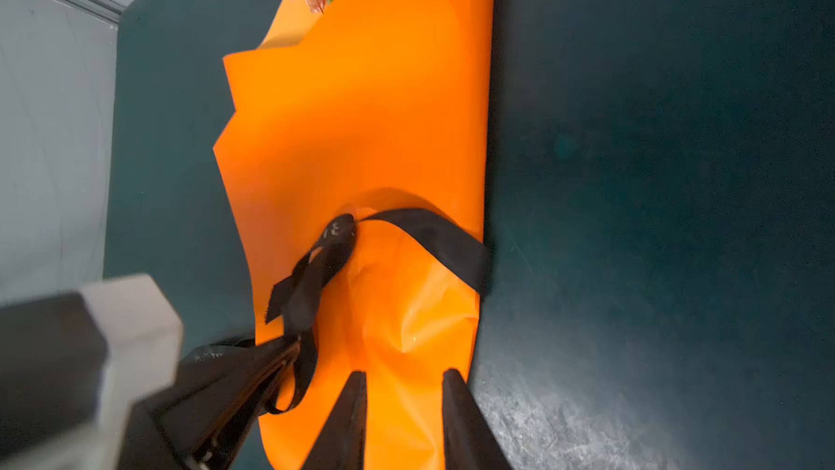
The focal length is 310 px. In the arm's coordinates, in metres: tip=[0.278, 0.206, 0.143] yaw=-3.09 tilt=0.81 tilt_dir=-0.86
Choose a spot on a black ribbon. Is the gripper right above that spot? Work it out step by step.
Black ribbon: at (445, 240)
Where the gripper would land: (500, 319)
Offset right in the image ≈ -0.028 m
Offset up in the image ≈ 0.048 m
Image right, in the arm's axes = (cos(yaw), sin(yaw)) = (cos(-3.09), sin(-3.09)) = (-0.999, -0.052)
Image up, in the arm's axes = (-sin(yaw), cos(yaw)) = (0.052, -0.999)
Move = offset right × image right + offset up × image up = -0.028 × (-0.999, -0.052) + 0.048 × (0.052, -0.999) = (0.030, -0.046) m
Goal = tip + move = (0.278, 0.206) + (0.030, -0.046) = (0.308, 0.160) m
Length of the move = √(0.030² + (-0.046)²) = 0.055 m
Lined up (within 0.02 m)? 0.055 ≥ 0.02, so no
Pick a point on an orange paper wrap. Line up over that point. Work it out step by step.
Orange paper wrap: at (355, 131)
Where the gripper would land: (500, 319)
Offset right in the image ≈ -0.089 m
Offset up in the image ≈ 0.125 m
Image right, in the arm's axes = (cos(yaw), sin(yaw)) = (cos(-3.09), sin(-3.09)) = (-0.999, -0.052)
Image up, in the arm's axes = (-sin(yaw), cos(yaw)) = (0.052, -0.999)
Move = offset right × image right + offset up × image up = -0.089 × (-0.999, -0.052) + 0.125 × (0.052, -0.999) = (0.095, -0.120) m
Goal = tip + move = (0.278, 0.206) + (0.095, -0.120) = (0.373, 0.086) m
Length of the move = √(0.095² + (-0.120)²) = 0.153 m
Lined up before moving (within 0.02 m)? 0.153 ≥ 0.02, so no
